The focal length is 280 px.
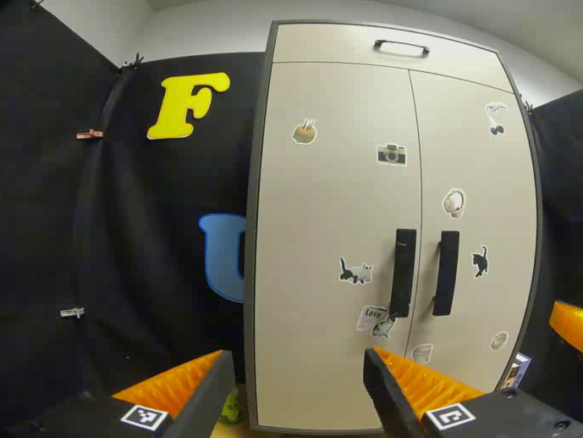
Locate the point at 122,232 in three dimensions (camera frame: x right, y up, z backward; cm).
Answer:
(-57.4, -4.8, -78.9)

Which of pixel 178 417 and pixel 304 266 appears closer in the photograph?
pixel 178 417

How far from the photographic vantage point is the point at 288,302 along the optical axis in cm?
40.5

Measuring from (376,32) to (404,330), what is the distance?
66.7 cm

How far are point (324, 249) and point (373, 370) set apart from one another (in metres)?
0.289

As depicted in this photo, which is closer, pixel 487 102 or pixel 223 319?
pixel 487 102

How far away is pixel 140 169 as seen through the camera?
0.818 meters

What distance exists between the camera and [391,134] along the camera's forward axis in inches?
16.11

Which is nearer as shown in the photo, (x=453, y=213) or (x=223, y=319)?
(x=453, y=213)

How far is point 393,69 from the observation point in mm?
419

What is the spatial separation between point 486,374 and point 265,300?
487mm

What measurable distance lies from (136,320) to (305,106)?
926mm

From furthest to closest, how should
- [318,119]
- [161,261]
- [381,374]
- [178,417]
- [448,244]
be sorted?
1. [161,261]
2. [318,119]
3. [448,244]
4. [381,374]
5. [178,417]

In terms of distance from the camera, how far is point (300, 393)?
1.290ft

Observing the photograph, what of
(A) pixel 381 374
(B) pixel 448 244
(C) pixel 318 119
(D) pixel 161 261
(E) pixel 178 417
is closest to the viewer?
(E) pixel 178 417

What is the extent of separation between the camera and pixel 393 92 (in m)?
0.414

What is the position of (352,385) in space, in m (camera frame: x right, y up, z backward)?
(0.107, -0.335, -0.386)

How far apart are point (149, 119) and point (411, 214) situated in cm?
92.7

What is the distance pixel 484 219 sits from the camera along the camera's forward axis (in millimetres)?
378

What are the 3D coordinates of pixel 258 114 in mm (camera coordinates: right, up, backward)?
(-57, 201, -428)

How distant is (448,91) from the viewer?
0.403 meters

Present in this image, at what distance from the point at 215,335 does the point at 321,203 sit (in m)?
0.688

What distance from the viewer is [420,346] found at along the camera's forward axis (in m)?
0.375
